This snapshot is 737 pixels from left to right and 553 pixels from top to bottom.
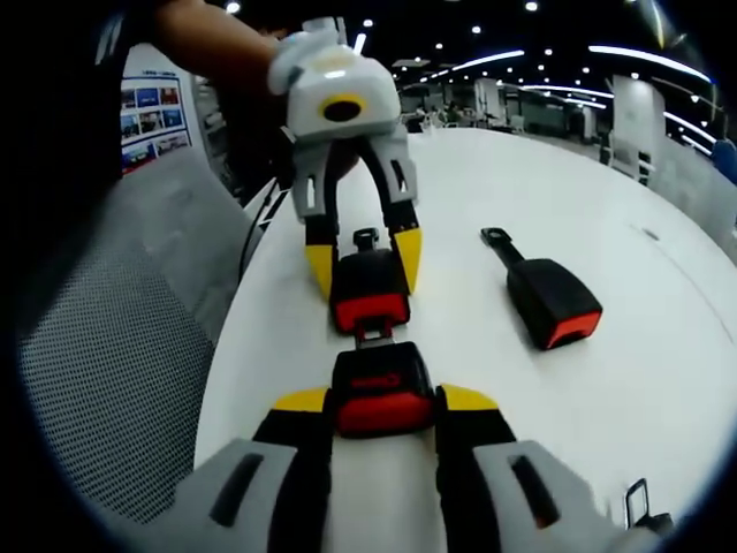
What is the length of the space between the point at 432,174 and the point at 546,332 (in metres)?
0.405

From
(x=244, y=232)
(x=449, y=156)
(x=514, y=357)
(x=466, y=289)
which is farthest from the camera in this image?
(x=449, y=156)

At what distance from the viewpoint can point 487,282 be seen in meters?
0.182

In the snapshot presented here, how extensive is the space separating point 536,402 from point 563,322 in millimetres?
48

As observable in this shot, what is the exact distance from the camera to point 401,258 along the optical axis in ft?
0.586

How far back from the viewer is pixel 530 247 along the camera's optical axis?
211 mm

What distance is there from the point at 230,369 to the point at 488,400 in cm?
16.8

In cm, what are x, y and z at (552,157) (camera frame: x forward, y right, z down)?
(58.4, 60.0, -42.7)

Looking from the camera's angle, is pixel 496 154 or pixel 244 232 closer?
pixel 244 232

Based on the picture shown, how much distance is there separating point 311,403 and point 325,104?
158 mm

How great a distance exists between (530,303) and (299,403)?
0.469 feet

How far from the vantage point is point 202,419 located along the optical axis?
4.53 inches

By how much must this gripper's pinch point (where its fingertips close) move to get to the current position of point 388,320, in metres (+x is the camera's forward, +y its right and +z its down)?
(0.028, 0.004, -0.037)

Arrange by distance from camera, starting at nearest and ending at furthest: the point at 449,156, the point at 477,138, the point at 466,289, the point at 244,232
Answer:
the point at 466,289
the point at 244,232
the point at 449,156
the point at 477,138

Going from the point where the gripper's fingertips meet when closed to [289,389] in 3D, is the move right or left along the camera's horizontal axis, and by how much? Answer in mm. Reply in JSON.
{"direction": "left", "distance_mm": 58}

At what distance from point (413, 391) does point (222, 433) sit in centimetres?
12.4

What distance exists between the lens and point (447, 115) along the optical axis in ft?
14.889

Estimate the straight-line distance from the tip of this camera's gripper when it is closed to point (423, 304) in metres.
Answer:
0.074

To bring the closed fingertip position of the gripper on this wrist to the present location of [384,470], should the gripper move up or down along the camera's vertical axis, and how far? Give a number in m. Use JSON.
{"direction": "down", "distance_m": 0.029}

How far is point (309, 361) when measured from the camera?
15.0 centimetres

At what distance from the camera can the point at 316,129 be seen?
0.436 feet

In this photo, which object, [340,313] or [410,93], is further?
[410,93]

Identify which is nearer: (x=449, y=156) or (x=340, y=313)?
(x=340, y=313)

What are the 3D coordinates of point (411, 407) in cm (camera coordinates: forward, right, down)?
(10.1, 1.6, 5.8)

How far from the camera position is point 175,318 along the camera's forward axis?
0.541ft

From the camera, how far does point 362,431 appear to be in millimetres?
103

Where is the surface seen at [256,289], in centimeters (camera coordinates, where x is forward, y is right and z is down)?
(22.2, -12.0, 0.8)
